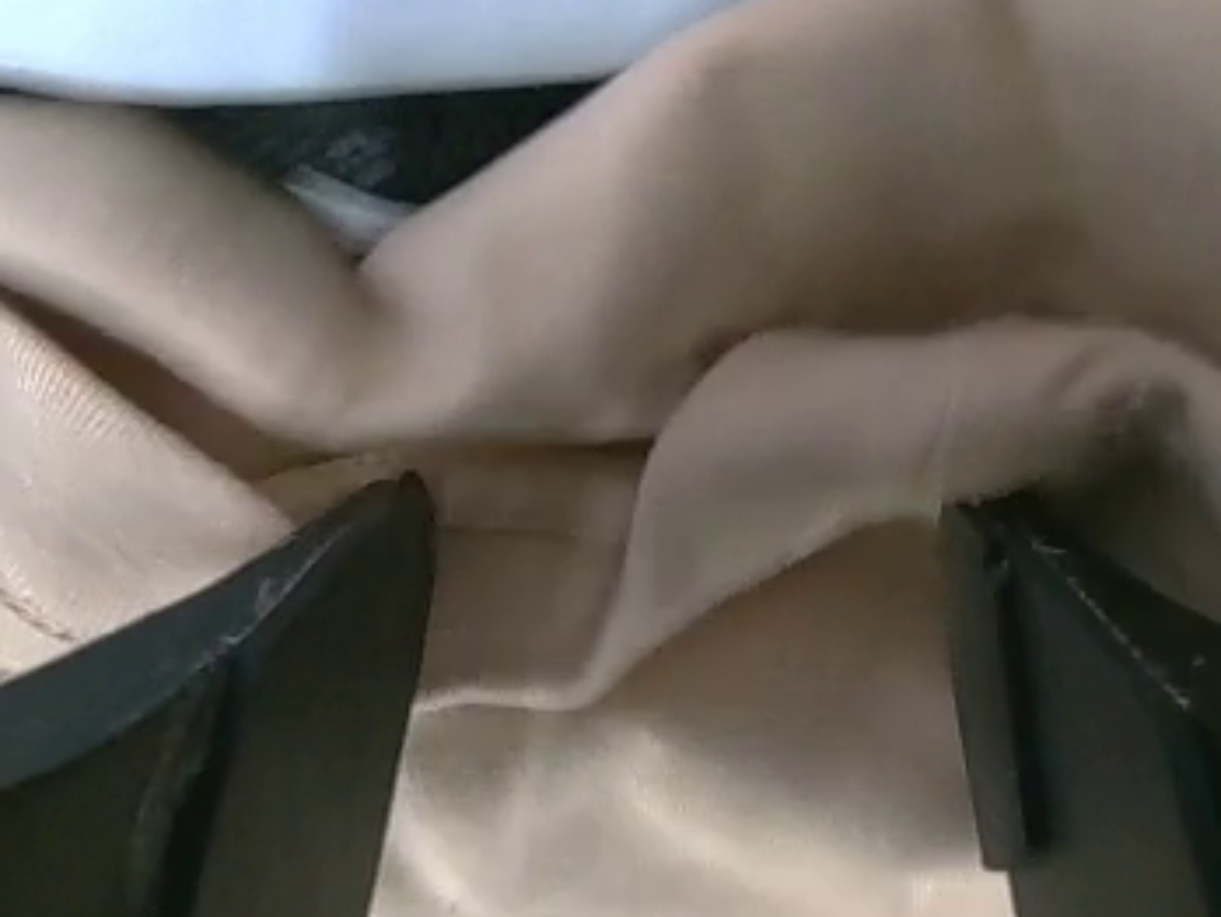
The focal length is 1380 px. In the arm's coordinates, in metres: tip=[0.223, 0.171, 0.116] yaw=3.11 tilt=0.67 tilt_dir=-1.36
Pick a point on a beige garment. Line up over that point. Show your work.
Beige garment: at (739, 915)
Where the gripper would land: (682, 517)
Offset right in the image ~ 0.008 m
Offset up in the image ~ -0.043 m
Image right, in the arm's axes = (cos(yaw), sin(yaw)) = (cos(3.11), sin(3.11)) = (-1.000, 0.032)
Image up, in the arm's axes = (-sin(yaw), cos(yaw)) = (-0.032, -1.000)
Move = offset right * image right + offset up * image up = 0.008 * (-1.000, 0.032) + (-0.043) * (-0.032, -1.000) = (-0.007, 0.043) m
Target = tip + move = (0.223, 0.171) + (-0.007, 0.043) = (0.216, 0.214) m
Distance to move = sqrt((-0.007)**2 + 0.043**2) = 0.044 m
Lined up already (within 0.02 m)? 0.044 >= 0.02, so no
